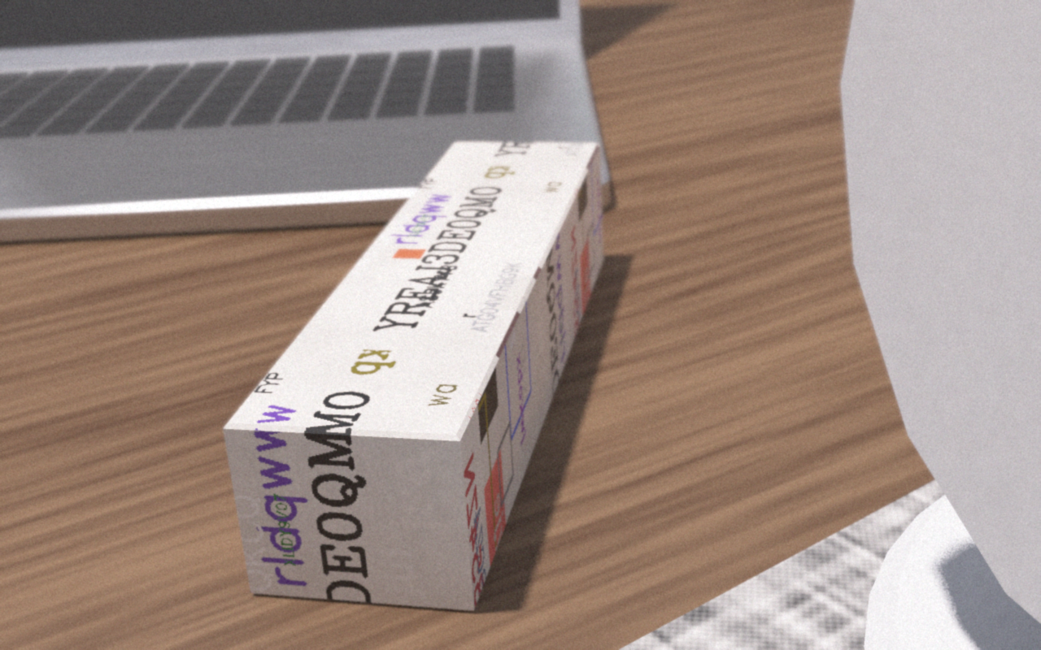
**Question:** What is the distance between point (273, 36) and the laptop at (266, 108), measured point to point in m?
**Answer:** around 0.108m

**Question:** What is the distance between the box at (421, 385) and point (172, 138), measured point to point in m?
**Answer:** around 0.291m

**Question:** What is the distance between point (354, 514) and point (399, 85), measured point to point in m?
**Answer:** around 0.342m

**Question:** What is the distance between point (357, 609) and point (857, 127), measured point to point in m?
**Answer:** around 0.133m

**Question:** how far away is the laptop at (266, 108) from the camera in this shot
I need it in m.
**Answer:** around 0.527m

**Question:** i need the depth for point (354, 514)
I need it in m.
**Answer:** around 0.236m

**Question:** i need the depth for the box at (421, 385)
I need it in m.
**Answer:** around 0.243m

